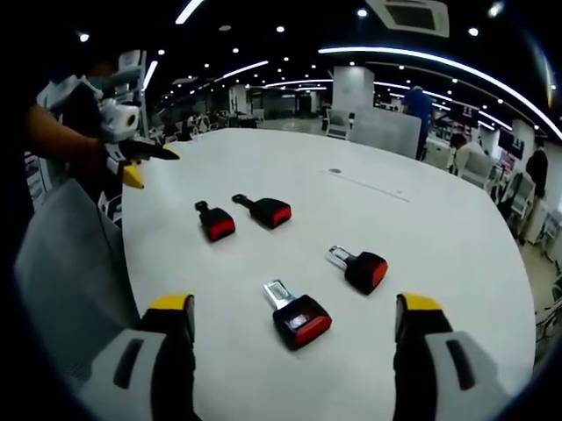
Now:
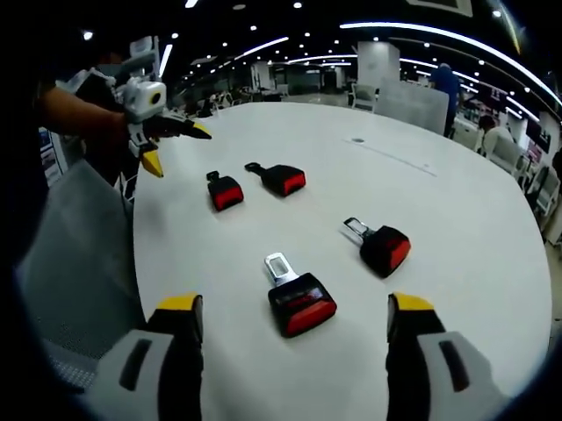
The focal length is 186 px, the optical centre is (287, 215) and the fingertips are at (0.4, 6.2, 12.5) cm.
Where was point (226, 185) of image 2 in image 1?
[218, 217]
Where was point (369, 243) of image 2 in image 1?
[352, 267]
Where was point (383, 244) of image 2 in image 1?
[364, 267]
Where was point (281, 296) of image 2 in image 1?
[284, 315]
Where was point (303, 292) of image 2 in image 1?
[303, 311]
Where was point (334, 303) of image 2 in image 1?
[329, 317]
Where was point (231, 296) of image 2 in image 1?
[237, 319]
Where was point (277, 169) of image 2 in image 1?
[265, 202]
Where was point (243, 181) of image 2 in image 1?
[233, 213]
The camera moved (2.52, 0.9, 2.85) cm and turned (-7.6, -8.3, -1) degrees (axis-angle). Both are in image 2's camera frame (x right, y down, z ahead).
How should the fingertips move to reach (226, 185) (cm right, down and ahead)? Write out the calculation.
Match in image 1: (218, 217)
Lens distortion: small
Without the rotation = (218, 217) rotated by (7.6, 8.3, 1) degrees = (247, 192)
Disparity in x = 247 - 226 = 21 px
Pixels from centre = 247 - 287 = -40 px
Depth = (focal length · move right - pixels from centre · move ahead) / disparity = (186 · 2.52 - (-40) · 2.85) / 21 = (468.72 - (-114)) / 21 = 582.72 / 21 = 27.7 cm
Right of the camera ≈ -9.6 cm
Down from the camera ≈ -4.7 cm
From the fingertips = (right, down, depth) - fingertips = (-9.6, -4.7, 27.7) - (0.4, 6.2, 12.5) = (-10.0, -10.9, 15.2) cm
Between the fingers? no
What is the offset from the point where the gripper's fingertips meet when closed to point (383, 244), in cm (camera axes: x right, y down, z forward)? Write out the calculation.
Match in image 1: (364, 267)
Lens distortion: too large to triangulate
Depth ≈ 16.9 cm
Right of the camera ≈ 9.7 cm
Down from the camera ≈ 2.9 cm
From the fingertips = (right, down, depth) - fingertips = (9.7, 2.9, 16.9) - (0.4, 6.2, 12.5) = (9.3, -3.3, 4.4) cm
Between the fingers? no
